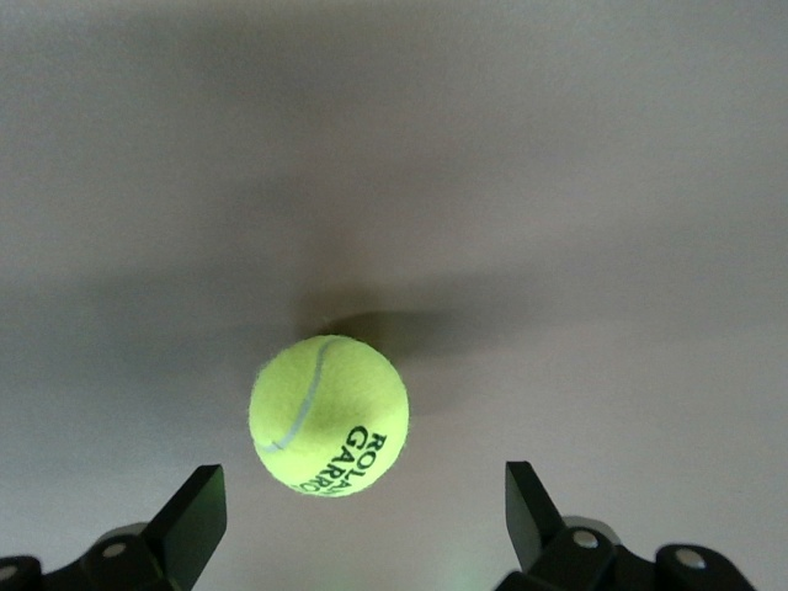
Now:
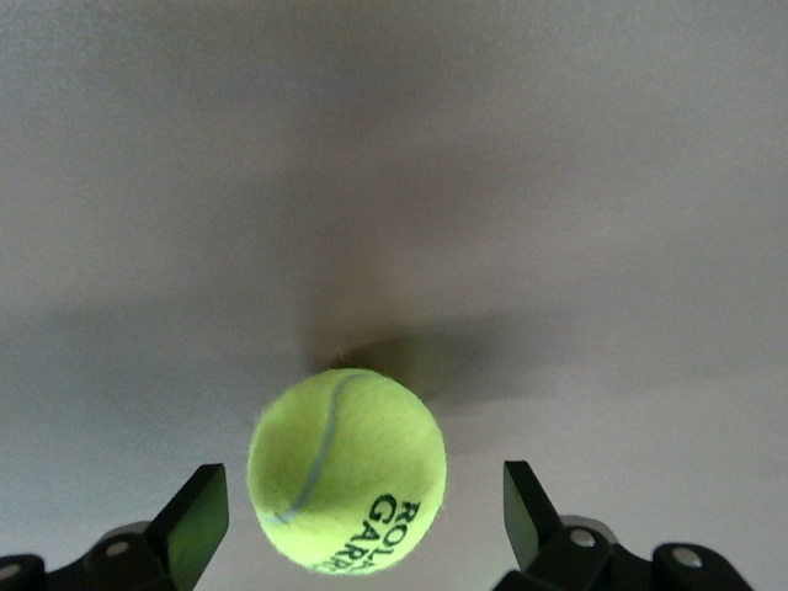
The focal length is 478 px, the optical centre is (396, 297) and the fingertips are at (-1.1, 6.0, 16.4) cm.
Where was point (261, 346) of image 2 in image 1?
[260, 317]
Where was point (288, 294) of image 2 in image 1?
[284, 274]
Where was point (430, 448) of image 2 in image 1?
[395, 395]
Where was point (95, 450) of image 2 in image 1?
[109, 410]
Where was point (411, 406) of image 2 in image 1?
[381, 363]
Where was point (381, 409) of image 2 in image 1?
[357, 363]
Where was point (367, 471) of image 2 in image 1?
[345, 407]
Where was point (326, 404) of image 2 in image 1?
[314, 358]
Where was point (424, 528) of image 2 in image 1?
[389, 459]
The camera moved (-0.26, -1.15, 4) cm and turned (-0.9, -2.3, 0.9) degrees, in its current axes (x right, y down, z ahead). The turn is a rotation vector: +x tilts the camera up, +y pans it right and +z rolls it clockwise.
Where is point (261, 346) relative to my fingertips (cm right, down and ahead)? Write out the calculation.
Match in image 1: (260, 317)
Lens distortion: small
Without the rotation = (260, 317) rotated by (0.9, 2.3, -0.9) degrees = (281, 311)
Disparity in y = 311 - 346 = -35 px
Pixels from centre = 311 - 297 = 14 px
Depth = (focal length * move down - pixels from centre * move ahead) / disparity = (478 * (-1.15) - 14 * 4) / (-35) = (-549.7 - 56) / (-35) = -605.7 / (-35) = 17.3 cm
Right of the camera = (x - centre x) * depth / focal length = (261 - 396) * 17.3 / 478 = -4.9 cm
Down from the camera = (y - centre y) * depth / focal length = (346 - 297) * 17.3 / 478 = 1.8 cm
Offset = (right, down, depth) - fingertips = (-4.9, 1.8, 17.3) - (-1.1, 6.0, 16.4) = (-3.8, -4.2, 0.9) cm
Between the fingers? no
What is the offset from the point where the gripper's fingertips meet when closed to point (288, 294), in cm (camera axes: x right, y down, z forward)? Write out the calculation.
Match in image 1: (284, 274)
Lens distortion: small
Without the rotation = (284, 274) rotated by (0.9, 2.3, -0.9) degrees = (304, 268)
Disparity in y = 268 - 294 = -26 px
Pixels from centre = 268 - 297 = -29 px
Depth = (focal length * move down - pixels from centre * move ahead) / disparity = (478 * (-1.15) - (-29) * 4) / (-26) = (-549.7 - (-116)) / (-26) = -433.7 / (-26) = 16.7 cm
Right of the camera = (x - centre x) * depth / focal length = (288 - 396) * 16.7 / 478 = -3.8 cm
Down from the camera = (y - centre y) * depth / focal length = (294 - 297) * 16.7 / 478 = -0.1 cm
Offset = (right, down, depth) - fingertips = (-3.8, -0.1, 16.7) - (-1.1, 6.0, 16.4) = (-2.7, -6.1, 0.3) cm
Between the fingers? no
